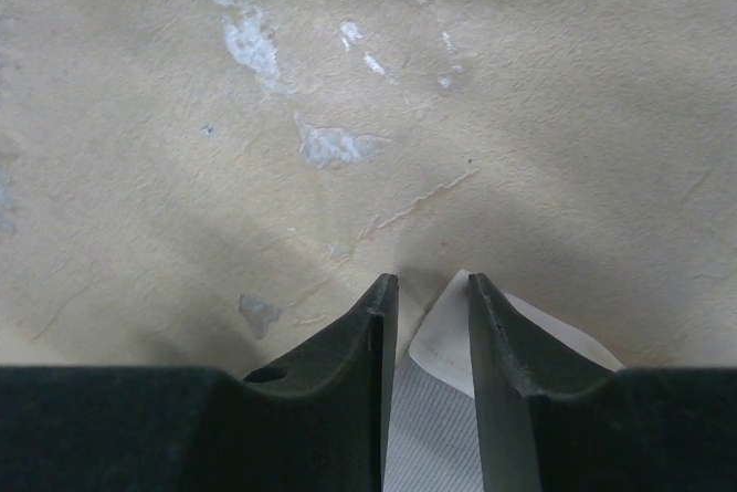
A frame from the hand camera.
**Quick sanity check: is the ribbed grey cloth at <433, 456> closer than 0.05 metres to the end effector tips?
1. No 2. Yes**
1

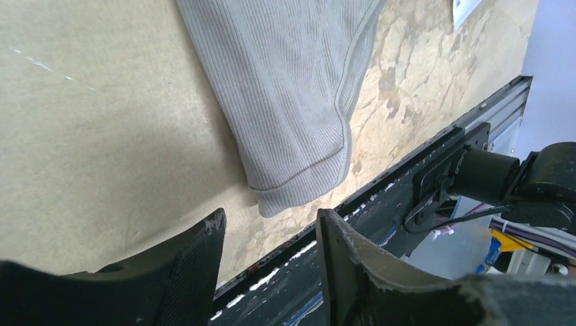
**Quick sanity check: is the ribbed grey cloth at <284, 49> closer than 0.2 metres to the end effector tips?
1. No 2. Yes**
2

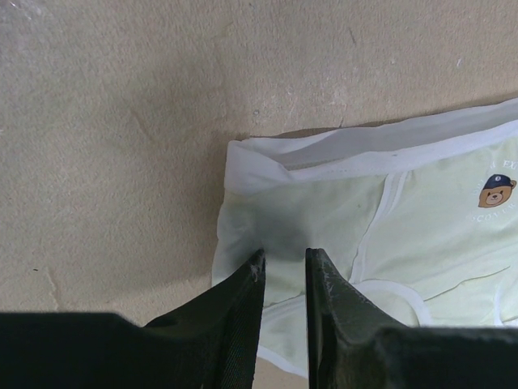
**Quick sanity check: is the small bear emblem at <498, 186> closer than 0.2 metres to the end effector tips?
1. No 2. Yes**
2

